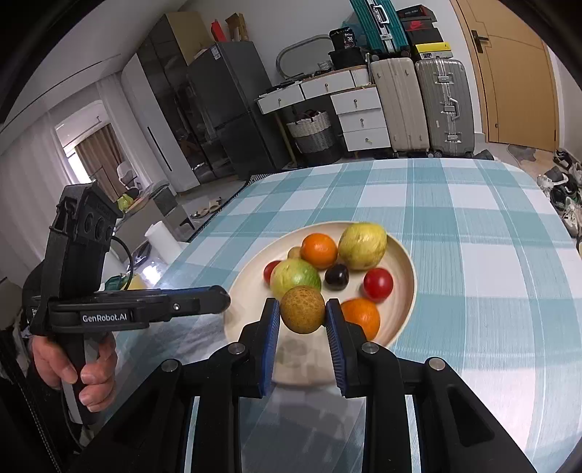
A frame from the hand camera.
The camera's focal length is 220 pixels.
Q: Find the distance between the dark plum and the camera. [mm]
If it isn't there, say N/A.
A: I'd say 233 mm.
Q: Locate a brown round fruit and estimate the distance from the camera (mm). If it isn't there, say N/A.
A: [303, 309], 122 mm
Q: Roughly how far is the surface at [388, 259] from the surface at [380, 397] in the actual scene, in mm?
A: That's roughly 202 mm.
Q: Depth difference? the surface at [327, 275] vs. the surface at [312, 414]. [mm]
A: I'd say 85 mm.
